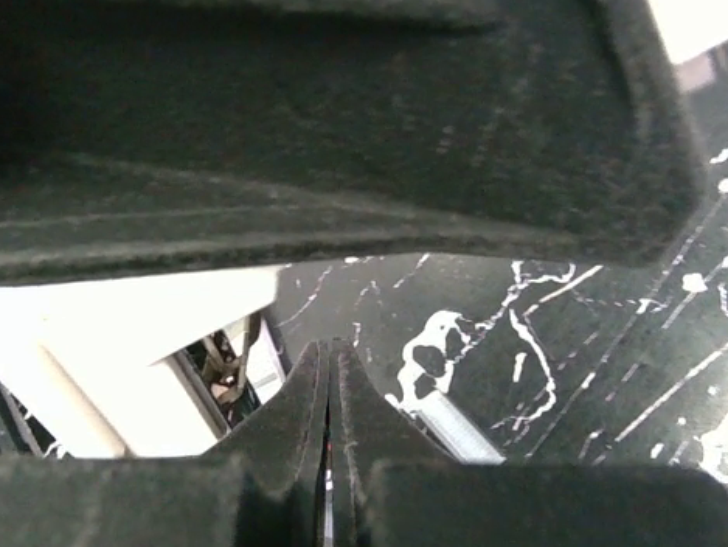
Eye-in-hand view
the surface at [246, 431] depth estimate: 8.9 cm
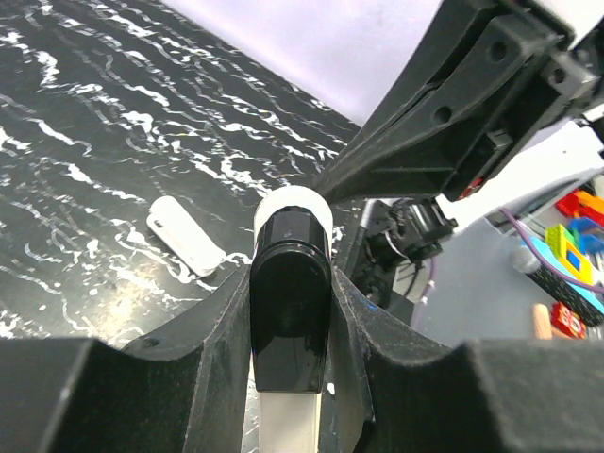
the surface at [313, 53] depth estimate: 68.2 cm
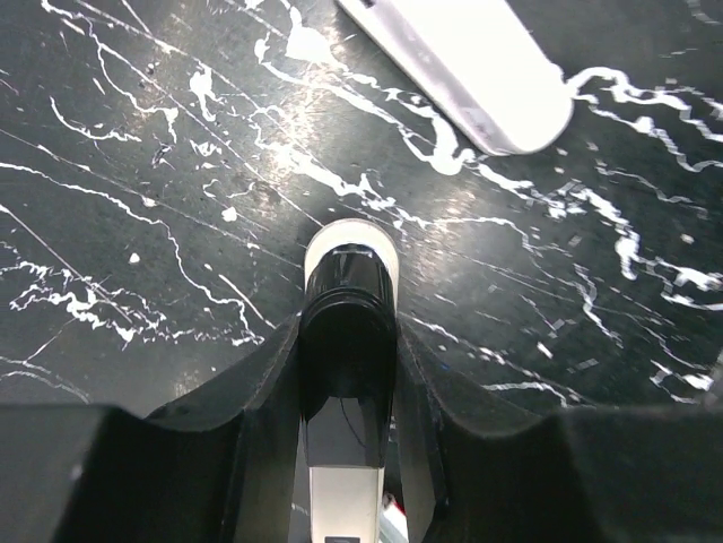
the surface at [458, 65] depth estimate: 15.4 cm
